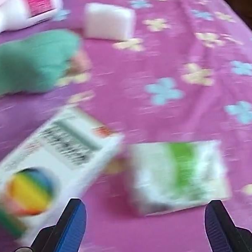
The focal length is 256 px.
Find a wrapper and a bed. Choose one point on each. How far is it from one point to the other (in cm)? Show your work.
Wrapper: pixel (179, 175), depth ~ 18.8 cm
Bed: pixel (189, 106), depth ~ 26.0 cm
Gap across the image ~ 6.6 cm
Depth gap = 26.0 - 18.8 = 7.2 cm
Distance = sqrt(gap across the image**2 + depth gap**2) = sqrt(6.6**2 + 7.2**2) = 9.8 cm
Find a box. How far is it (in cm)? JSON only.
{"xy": [48, 175], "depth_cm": 15.8}
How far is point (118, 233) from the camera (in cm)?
17.3
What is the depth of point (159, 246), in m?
0.173
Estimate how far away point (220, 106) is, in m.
0.270
